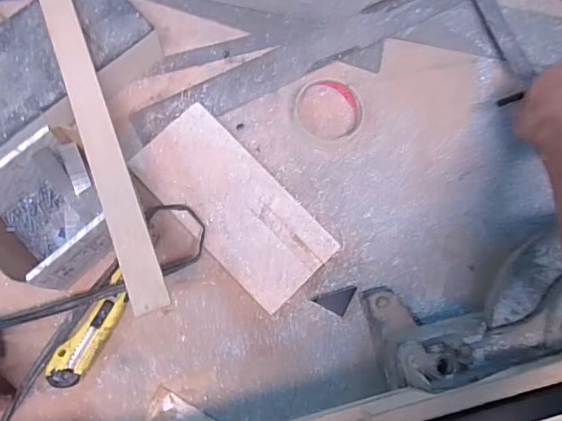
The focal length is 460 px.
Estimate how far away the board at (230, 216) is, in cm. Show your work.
Edges: (159, 133), (306, 281)
Actual size ~ 25.3 cm
Size in the image = sqrt((306 - 159)**2 + (281 - 133)**2) = 209 px
Distance from the camera = focal length * actual size / size in the image = 460 * 25.3 / 209 = 55.7 cm
